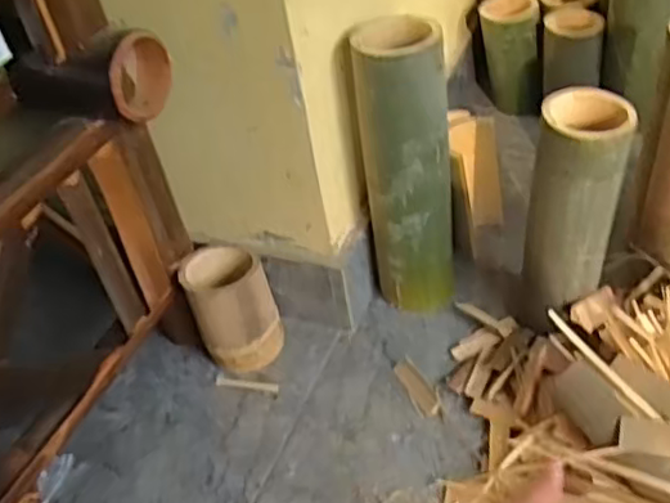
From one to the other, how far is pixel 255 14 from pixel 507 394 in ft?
1.470

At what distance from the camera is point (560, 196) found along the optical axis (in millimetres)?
719

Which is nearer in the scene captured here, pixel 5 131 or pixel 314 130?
pixel 314 130

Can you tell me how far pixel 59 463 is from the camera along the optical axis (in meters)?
0.797

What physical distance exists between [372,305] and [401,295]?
46 mm

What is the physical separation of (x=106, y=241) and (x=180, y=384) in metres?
0.216

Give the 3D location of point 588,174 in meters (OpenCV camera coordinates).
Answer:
(0.230, -0.070, 0.684)

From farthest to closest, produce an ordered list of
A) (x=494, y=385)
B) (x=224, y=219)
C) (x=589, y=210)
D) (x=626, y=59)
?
(x=626, y=59)
(x=224, y=219)
(x=494, y=385)
(x=589, y=210)

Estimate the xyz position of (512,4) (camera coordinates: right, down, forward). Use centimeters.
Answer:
(27.0, -37.6, 115.1)

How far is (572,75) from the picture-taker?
3.685 ft

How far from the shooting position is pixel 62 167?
0.681m

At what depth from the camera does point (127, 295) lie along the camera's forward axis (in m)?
0.787

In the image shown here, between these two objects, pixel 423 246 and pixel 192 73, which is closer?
pixel 192 73

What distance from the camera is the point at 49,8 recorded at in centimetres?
65.9

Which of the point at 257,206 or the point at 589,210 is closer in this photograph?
the point at 589,210

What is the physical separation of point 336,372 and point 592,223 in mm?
328

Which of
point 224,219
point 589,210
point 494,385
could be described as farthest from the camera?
point 224,219

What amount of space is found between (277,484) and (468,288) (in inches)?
14.19

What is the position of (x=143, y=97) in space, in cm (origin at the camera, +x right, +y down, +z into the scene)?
(-17.8, -14.4, 74.1)

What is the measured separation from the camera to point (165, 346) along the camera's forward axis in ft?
3.043

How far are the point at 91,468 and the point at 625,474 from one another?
0.526 metres

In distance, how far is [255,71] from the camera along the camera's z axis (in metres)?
0.725

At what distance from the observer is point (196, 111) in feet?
2.630
